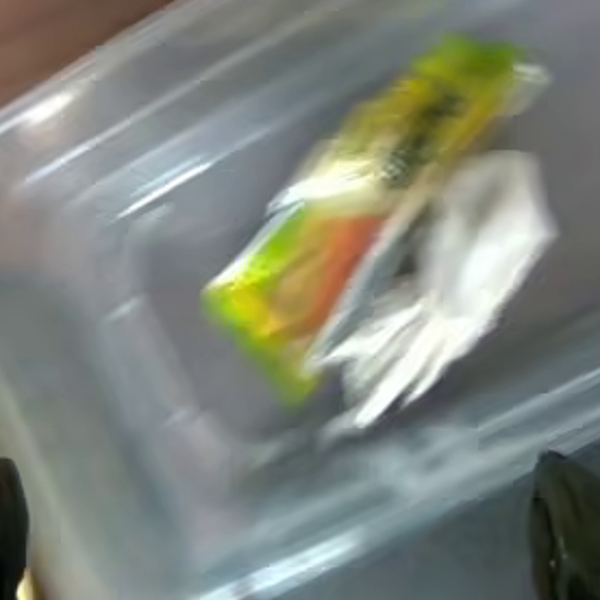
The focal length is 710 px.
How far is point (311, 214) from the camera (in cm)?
24.0
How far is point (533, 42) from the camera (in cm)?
25.6
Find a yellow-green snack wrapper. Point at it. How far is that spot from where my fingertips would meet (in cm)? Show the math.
Where the fingertips would meet: at (261, 519), depth ≈ 9.5 cm
Yellow-green snack wrapper: at (353, 198), depth ≈ 23.6 cm
Ahead = object depth − fingertip depth = 23.6 − 9.5 = 14.1 cm
Right of the fingertips ≈ 3.0 cm
Down from the fingertips ≈ -5.5 cm
Total distance = √(ahead² + right² + down²) = √(14.1² + 3.0² + (-5.5)²) = 15.4 cm
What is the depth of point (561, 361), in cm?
24.8
